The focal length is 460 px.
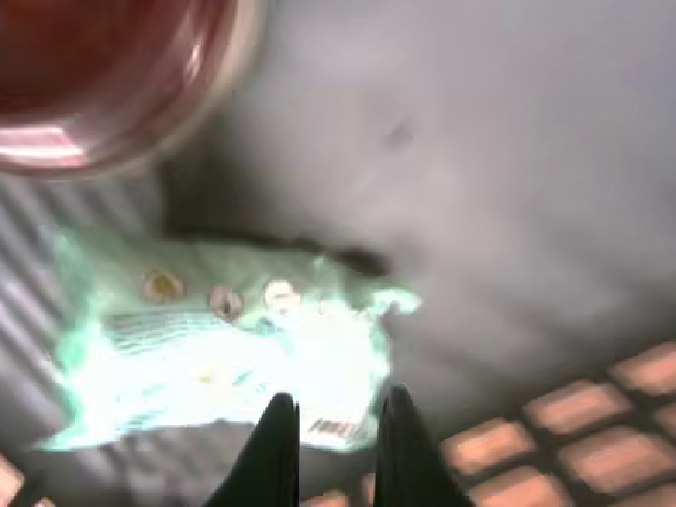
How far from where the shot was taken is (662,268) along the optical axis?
0.182 meters

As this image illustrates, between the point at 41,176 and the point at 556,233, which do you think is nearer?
the point at 41,176

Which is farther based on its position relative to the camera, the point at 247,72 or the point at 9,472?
the point at 9,472

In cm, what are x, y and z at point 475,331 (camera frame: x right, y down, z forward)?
(5.5, 3.1, 18.4)

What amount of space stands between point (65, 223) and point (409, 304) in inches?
4.96

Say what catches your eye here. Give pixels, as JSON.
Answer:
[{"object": "pale green packet", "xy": [211, 345]}]

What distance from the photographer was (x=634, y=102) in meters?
0.159

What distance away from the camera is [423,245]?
169mm

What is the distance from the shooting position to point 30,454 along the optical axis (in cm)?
17.1

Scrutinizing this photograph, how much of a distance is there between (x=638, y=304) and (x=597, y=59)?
3.86 inches

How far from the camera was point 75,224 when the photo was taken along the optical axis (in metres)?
0.153

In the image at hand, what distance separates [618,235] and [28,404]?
23.5cm

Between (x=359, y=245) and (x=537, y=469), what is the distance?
10.0cm

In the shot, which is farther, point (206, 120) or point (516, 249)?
point (516, 249)

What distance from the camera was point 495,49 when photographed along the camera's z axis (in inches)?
5.80

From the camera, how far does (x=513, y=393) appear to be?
0.621 feet

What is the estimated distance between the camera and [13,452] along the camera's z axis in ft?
0.546

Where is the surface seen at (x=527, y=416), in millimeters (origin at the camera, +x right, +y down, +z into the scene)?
(73, 63, 178)
